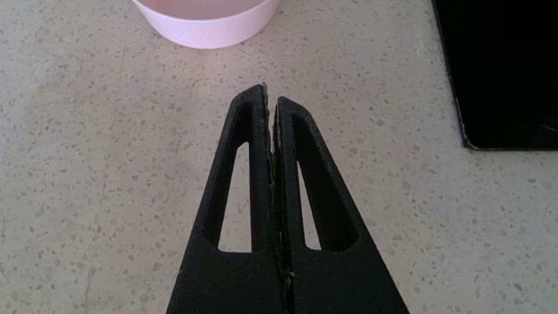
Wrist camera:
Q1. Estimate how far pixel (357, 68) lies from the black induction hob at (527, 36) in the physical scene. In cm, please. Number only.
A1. 11.5

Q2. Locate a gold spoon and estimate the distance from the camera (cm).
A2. not in frame

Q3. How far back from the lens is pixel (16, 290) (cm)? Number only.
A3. 26.0

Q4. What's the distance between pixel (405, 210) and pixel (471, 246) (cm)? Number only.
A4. 3.9

